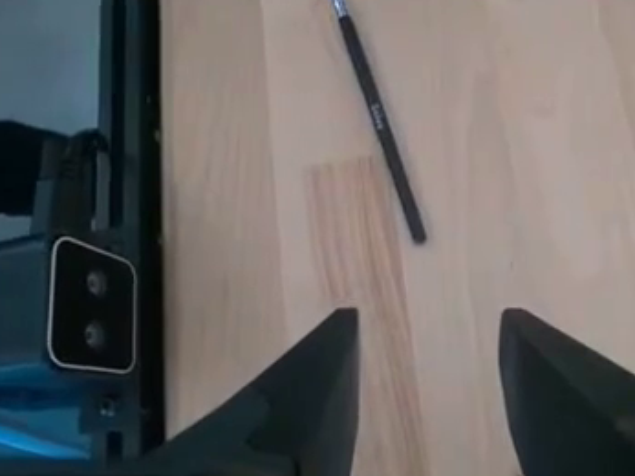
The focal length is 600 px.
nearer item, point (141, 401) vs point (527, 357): point (527, 357)
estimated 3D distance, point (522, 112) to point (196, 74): 14.7 cm
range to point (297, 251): 24.2 cm
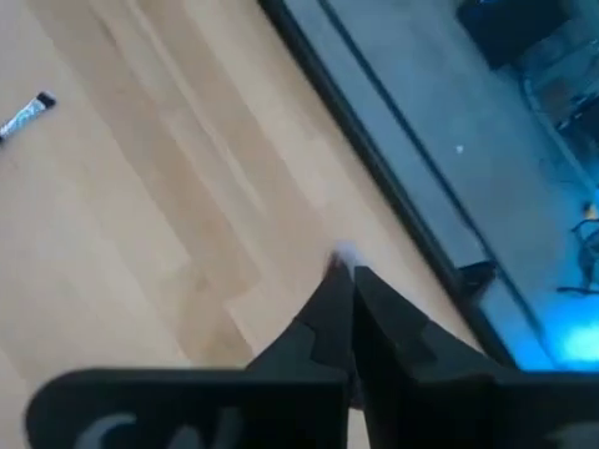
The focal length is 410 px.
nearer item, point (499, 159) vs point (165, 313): point (165, 313)
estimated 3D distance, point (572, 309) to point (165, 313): 258.5 cm
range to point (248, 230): 39.8 cm
